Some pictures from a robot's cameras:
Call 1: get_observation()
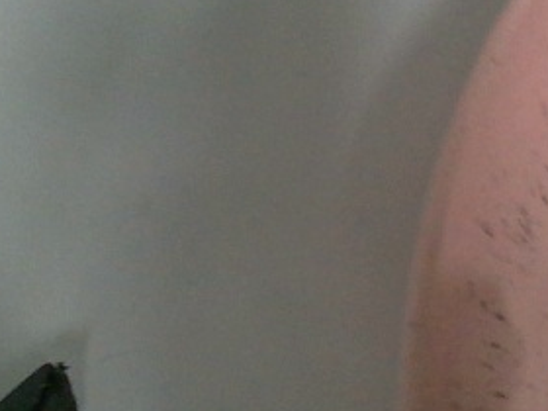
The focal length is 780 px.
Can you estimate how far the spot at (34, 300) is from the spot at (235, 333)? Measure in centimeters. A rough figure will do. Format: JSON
{"value_cm": 3}
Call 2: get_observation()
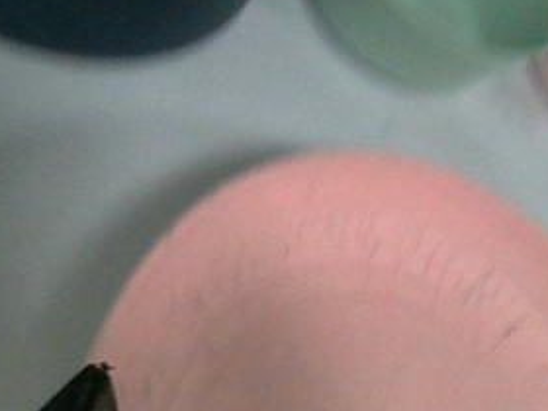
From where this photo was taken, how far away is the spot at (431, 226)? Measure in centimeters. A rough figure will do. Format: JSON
{"value_cm": 27}
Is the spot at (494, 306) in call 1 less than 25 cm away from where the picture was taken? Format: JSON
{"value": true}
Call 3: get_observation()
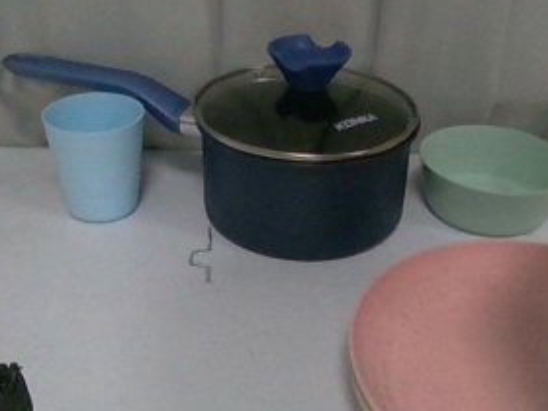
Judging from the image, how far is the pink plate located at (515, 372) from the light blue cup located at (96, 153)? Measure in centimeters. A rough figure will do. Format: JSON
{"value_cm": 32}
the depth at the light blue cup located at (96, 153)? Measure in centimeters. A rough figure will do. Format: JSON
{"value_cm": 57}
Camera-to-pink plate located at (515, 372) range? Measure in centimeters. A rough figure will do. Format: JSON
{"value_cm": 46}
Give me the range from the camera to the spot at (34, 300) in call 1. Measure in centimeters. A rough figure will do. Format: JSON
{"value_cm": 11}
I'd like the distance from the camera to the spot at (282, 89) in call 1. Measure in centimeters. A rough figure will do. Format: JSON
{"value_cm": 12}
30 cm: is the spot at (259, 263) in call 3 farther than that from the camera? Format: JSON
{"value": true}
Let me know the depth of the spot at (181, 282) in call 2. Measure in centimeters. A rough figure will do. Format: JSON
{"value_cm": 21}
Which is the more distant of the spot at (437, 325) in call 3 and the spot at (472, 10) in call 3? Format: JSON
{"value": "spot at (472, 10) in call 3"}
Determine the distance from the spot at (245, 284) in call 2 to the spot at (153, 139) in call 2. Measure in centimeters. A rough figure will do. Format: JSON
{"value_cm": 6}
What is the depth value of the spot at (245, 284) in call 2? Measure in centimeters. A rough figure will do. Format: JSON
{"value_cm": 23}
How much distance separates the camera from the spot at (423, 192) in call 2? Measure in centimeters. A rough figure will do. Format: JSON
{"value_cm": 26}
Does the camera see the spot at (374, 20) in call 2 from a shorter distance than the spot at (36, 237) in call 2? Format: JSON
{"value": false}
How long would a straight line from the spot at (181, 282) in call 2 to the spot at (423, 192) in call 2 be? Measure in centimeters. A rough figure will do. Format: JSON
{"value_cm": 10}
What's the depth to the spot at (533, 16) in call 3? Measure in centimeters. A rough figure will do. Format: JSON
{"value_cm": 65}
